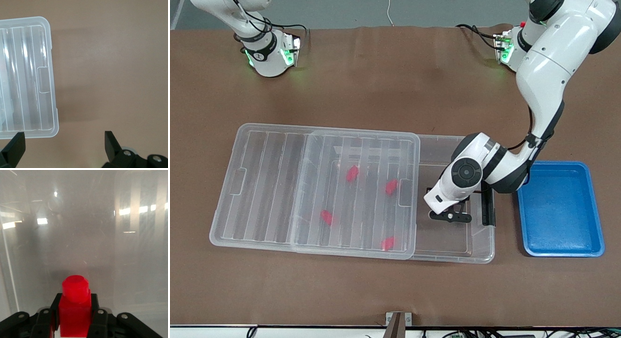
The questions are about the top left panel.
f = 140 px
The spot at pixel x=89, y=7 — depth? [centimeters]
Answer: Its depth is about 58 centimeters.
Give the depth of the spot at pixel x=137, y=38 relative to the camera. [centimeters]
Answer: It's 60 centimeters away.
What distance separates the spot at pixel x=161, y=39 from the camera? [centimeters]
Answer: Estimated at 60 centimeters.
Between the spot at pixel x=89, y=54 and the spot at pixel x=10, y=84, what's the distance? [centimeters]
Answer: About 35 centimeters.
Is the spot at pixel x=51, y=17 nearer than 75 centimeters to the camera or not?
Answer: Yes
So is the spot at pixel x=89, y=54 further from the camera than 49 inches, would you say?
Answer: No
